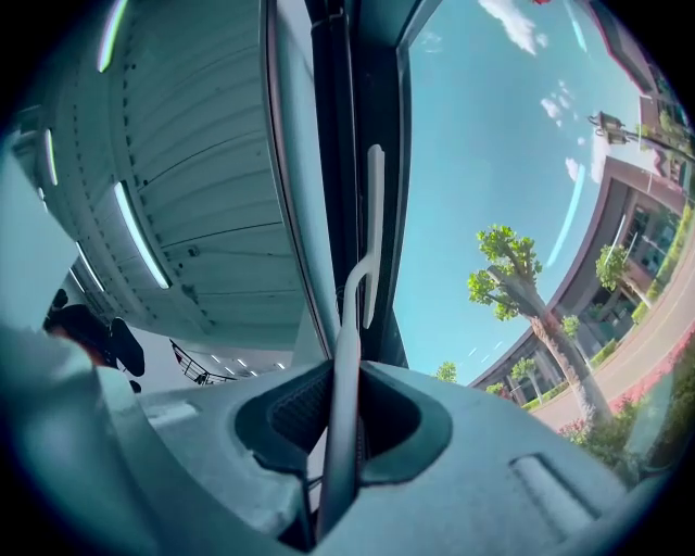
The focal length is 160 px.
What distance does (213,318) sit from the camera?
191.6cm

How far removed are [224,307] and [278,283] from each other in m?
0.952

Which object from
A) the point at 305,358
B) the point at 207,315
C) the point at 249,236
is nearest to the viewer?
the point at 305,358

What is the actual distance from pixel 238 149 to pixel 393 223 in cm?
136.6

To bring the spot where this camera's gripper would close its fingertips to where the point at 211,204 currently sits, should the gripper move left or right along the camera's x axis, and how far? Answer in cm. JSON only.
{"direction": "left", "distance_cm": 114.2}

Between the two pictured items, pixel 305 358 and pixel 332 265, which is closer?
pixel 332 265

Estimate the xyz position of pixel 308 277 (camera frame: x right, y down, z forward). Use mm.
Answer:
(-57, -5, 232)

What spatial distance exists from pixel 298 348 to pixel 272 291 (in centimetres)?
112.1

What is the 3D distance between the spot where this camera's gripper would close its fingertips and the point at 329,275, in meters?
0.163

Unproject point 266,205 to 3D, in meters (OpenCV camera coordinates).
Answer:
(-0.627, -0.575, 1.112)

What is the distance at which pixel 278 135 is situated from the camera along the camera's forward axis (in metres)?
0.126

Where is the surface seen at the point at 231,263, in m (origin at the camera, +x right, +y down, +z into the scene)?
(-1.138, -0.174, 1.398)

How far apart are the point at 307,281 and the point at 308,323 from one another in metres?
0.600

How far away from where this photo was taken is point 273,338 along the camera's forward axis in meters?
1.969

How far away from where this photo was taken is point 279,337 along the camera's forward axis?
196.9 cm

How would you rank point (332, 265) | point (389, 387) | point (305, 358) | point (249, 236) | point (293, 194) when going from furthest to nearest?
point (249, 236), point (305, 358), point (332, 265), point (293, 194), point (389, 387)

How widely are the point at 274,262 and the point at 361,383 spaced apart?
1.498 m

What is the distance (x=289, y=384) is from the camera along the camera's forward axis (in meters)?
0.069

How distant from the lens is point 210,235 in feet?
3.987

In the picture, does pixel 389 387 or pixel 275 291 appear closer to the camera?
pixel 389 387

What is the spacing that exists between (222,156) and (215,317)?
6.549ft

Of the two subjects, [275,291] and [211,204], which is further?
[275,291]

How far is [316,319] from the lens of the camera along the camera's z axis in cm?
28.8

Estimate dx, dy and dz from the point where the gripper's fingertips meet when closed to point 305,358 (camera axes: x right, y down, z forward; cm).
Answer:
(-17.0, 26.5, 51.8)

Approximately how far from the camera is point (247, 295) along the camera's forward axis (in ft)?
5.417

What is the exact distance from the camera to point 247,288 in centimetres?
158.7

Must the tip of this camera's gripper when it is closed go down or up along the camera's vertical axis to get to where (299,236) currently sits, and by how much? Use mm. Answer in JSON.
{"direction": "up", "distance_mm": 109}
